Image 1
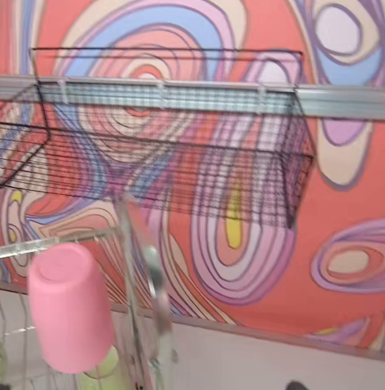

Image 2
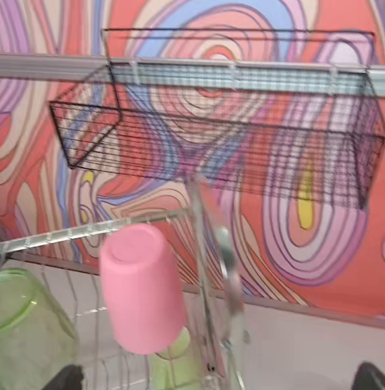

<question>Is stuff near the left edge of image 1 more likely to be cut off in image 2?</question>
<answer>no</answer>
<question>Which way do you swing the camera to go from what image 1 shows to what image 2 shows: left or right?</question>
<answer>left</answer>
